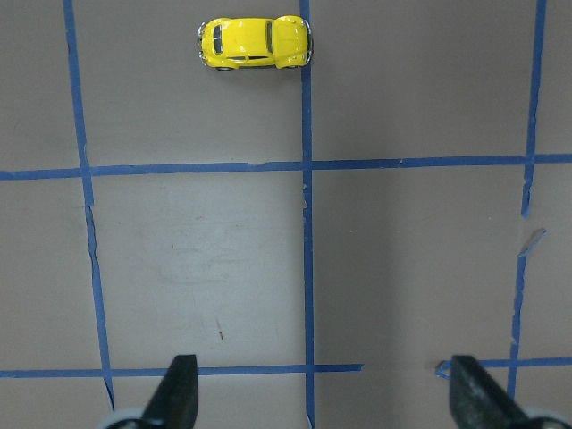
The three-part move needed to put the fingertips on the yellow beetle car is 0.06 m left, 0.20 m up and 0.26 m forward.
